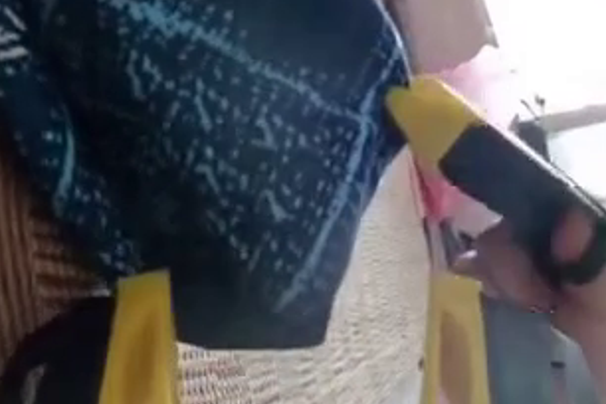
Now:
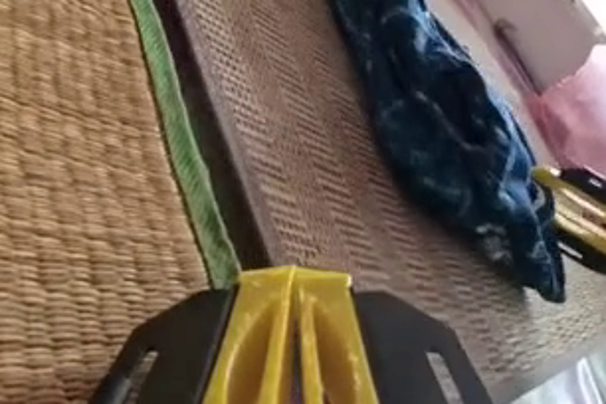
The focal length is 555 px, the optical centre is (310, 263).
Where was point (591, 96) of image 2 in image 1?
[467, 93]
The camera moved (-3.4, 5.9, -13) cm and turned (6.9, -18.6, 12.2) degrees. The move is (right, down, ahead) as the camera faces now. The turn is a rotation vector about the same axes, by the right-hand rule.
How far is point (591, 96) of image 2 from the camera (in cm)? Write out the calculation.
Same point in image 1: (467, 93)
Lens distortion: too large to triangulate
Depth by eye ≈ 129.3 cm
